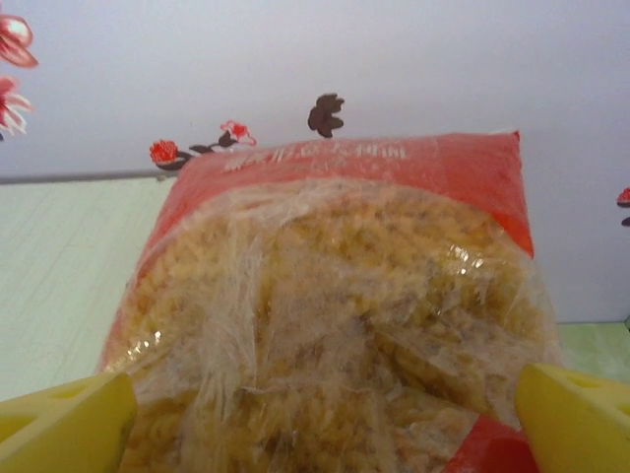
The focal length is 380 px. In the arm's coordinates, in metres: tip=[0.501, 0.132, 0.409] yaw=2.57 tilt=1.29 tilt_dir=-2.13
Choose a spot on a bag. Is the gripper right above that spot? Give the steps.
Bag: at (335, 296)
Going straight down, the gripper lands at: (334, 454)
Gap right in the picture ≈ 0.003 m
Gap up in the picture ≈ 0.026 m
Picture right, in the arm's axes = (cos(yaw), sin(yaw)) = (cos(2.57), sin(2.57)) = (-0.841, 0.541)
Picture up, in the arm's axes = (-sin(yaw), cos(yaw)) = (-0.541, -0.841)
Move = gap right · picture right + gap up · picture up = 0.003 · (-0.841, 0.541) + 0.026 · (-0.541, -0.841) = (-0.017, -0.020) m
New position = tip + move = (0.501, 0.132) + (-0.017, -0.020) = (0.484, 0.112) m
Distance to move = √((-0.017)² + (-0.020)²) = 0.026 m
Lined up (within 0.02 m)? 0.026 ≥ 0.02, so no
